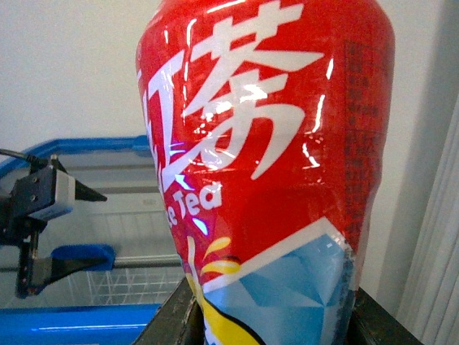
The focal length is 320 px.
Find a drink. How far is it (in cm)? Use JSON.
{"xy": [265, 95], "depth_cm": 6.1}
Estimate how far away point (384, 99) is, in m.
0.067
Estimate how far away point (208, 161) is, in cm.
6.4
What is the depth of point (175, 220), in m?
0.072
